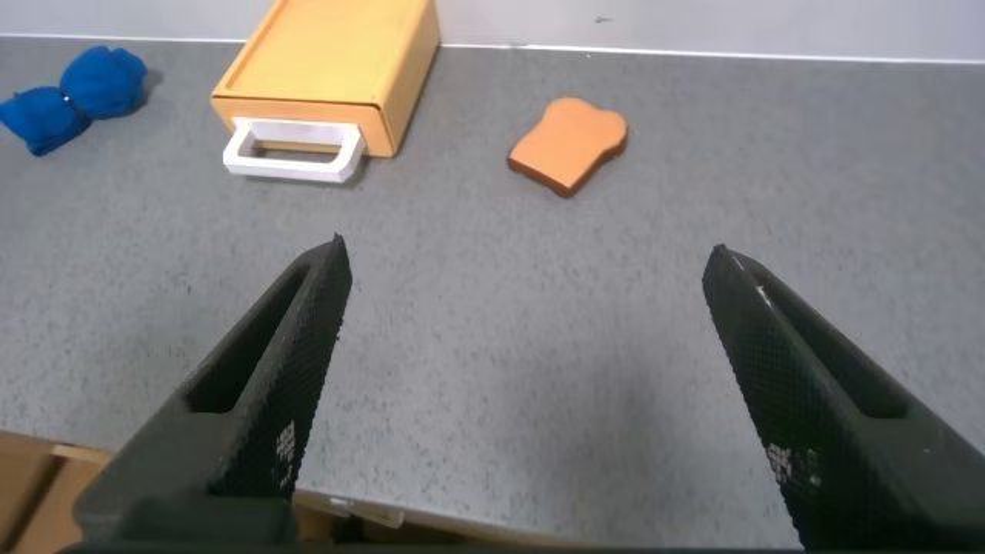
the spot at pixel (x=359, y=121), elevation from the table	5.7 centimeters
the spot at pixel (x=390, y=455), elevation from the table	0.0 centimeters
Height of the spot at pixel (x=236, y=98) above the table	7.6 centimeters
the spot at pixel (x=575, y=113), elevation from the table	2.2 centimeters
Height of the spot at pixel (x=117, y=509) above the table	33.7 centimeters
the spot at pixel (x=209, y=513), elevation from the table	33.6 centimeters
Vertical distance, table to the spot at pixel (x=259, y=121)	5.2 centimeters
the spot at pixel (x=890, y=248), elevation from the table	0.0 centimeters
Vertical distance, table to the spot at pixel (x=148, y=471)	33.4 centimeters
